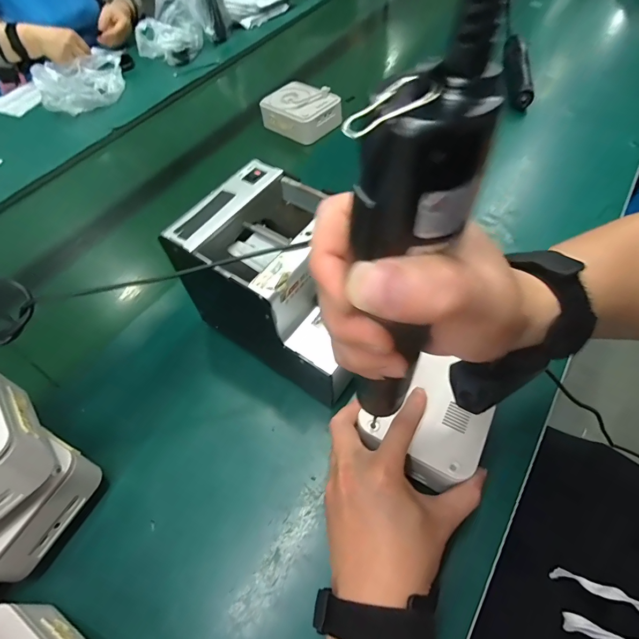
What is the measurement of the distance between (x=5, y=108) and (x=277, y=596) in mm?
1119

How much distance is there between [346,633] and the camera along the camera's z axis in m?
0.23

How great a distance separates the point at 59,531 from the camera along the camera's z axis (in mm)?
311

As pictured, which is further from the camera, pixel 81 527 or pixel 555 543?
pixel 555 543

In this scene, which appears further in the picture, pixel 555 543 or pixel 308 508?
pixel 555 543

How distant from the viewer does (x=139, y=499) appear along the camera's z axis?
1.110 feet

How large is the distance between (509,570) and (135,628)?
1.211 ft

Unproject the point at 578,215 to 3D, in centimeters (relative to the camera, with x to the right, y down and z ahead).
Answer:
(35.2, -14.1, 50.7)

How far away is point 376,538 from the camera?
0.24 meters

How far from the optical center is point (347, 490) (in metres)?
0.26

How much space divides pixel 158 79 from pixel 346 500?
3.232ft

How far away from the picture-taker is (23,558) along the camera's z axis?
0.953 ft

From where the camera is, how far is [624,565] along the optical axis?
1.237 feet

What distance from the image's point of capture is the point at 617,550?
0.39 meters

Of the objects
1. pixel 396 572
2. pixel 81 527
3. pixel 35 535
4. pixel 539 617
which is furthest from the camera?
pixel 539 617

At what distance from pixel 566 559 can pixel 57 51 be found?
1329mm

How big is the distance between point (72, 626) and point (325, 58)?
4.300ft

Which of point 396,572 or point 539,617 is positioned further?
point 539,617

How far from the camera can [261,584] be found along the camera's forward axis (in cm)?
30.5

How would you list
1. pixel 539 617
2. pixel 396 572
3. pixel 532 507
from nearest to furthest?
pixel 396 572 → pixel 539 617 → pixel 532 507

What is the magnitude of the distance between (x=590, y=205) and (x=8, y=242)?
93.3 cm

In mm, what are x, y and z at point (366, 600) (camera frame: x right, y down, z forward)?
(29, 172, 228)

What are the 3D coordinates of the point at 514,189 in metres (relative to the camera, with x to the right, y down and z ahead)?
(0.276, -0.184, 0.527)
